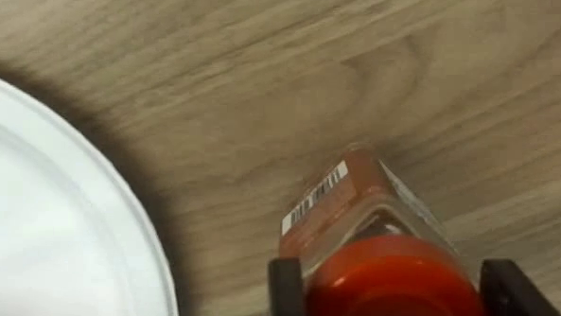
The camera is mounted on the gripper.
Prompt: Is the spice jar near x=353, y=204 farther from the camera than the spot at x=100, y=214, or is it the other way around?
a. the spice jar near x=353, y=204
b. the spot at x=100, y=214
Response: b

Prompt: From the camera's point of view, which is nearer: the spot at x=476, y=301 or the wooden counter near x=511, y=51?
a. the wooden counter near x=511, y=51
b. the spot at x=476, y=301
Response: b

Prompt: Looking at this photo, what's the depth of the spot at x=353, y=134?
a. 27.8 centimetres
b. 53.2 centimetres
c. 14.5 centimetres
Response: a

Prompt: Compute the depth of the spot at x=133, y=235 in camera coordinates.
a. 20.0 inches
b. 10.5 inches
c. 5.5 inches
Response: b

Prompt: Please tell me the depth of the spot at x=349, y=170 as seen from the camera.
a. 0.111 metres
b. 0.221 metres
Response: b

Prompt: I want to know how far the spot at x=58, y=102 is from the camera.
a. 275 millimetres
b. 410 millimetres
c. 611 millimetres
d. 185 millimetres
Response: a

